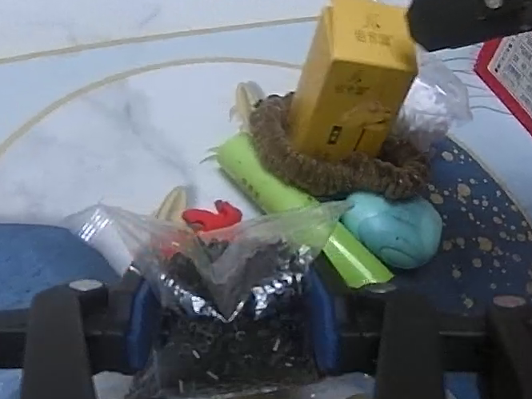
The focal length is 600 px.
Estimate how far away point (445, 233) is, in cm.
23.6
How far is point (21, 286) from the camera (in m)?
0.188
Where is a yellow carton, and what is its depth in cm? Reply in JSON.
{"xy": [362, 65], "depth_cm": 18.6}
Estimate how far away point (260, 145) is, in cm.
22.2
